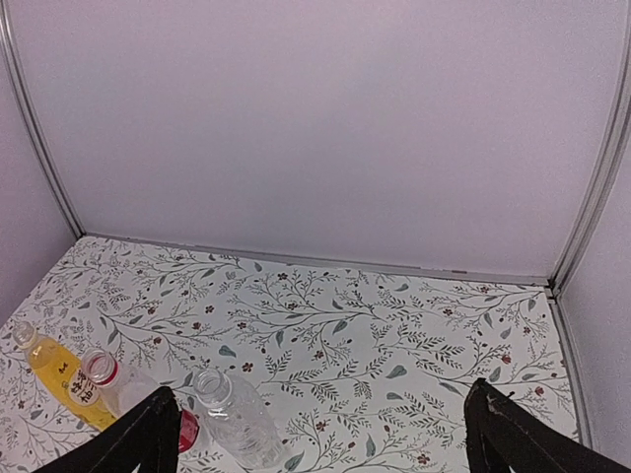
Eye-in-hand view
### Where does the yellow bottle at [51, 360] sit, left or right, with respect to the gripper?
Left!

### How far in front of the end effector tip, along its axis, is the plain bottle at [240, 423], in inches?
4 in in the pointing direction.

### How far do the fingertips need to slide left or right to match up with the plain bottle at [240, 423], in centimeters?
Probably 7 cm left.

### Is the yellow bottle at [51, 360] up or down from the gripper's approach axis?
The gripper should go down.

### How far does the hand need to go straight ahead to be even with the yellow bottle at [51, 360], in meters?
0.13 m from the fingertips.

